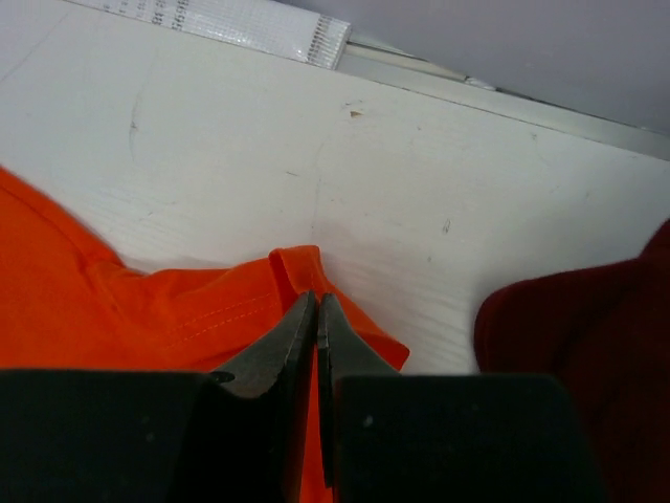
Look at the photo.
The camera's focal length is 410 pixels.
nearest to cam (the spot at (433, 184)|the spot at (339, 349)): spot at (339, 349)
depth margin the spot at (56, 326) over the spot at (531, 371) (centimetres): 6.9
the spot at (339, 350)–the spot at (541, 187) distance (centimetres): 16.9
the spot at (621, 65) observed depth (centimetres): 20.1
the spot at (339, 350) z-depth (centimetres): 9.4
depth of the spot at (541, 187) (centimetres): 21.2
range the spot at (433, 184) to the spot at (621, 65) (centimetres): 10.7
